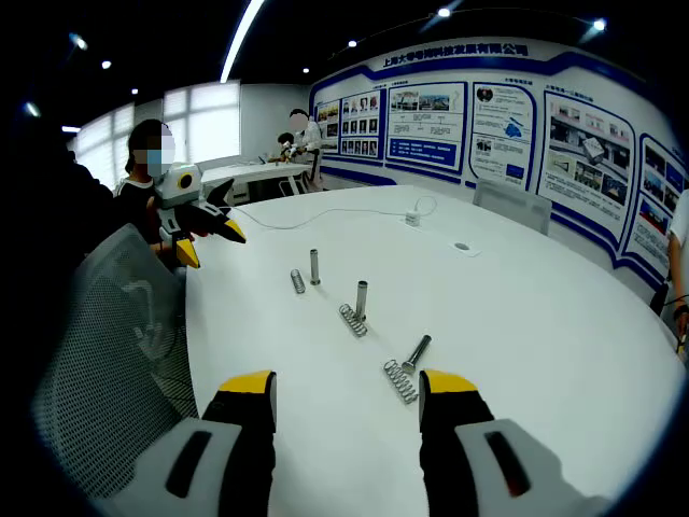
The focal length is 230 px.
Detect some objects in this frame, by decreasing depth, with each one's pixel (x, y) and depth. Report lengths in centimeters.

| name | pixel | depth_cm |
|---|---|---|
| white desk | [241, 173] | 193.9 |
| gray mesh chair | [530, 210] | 81.4 |
| white power adapter | [412, 217] | 61.1 |
| metal spring | [296, 278] | 36.9 |
| metal spring | [347, 312] | 30.8 |
| metal pin | [362, 285] | 27.2 |
| metal pin | [408, 366] | 22.4 |
| metal spring | [399, 380] | 21.7 |

